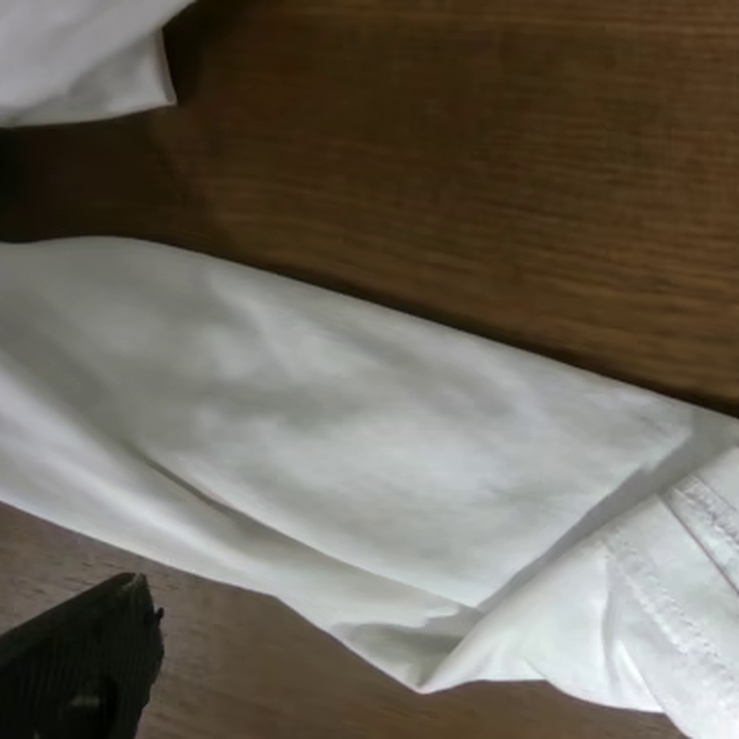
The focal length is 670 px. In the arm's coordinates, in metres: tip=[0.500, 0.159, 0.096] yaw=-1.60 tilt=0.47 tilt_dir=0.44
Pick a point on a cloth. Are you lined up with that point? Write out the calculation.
Cloth: at (512, 520)
Where the gripper would land: (548, 483)
Error right in the picture ≈ -0.011 m
Error up in the picture ≈ -0.011 m
Picture right, in the arm's axes = (cos(yaw), sin(yaw)) = (cos(-1.60), sin(-1.60)) = (-0.029, -1.000)
Picture up, in the arm's axes = (-sin(yaw), cos(yaw)) = (1.000, -0.029)
Move = error right * picture right + error up * picture up = -0.011 * (-0.029, -1.000) + (-0.011) * (1.000, -0.029) = (-0.011, 0.011) m
Target = tip + move = (0.500, 0.159) + (-0.011, 0.011) = (0.489, 0.170) m
Length of the move = sqrt((-0.011)^2 + 0.011^2) = 0.016 m
Lined up (within 0.02 m)? 0.016 < 0.02, so yes
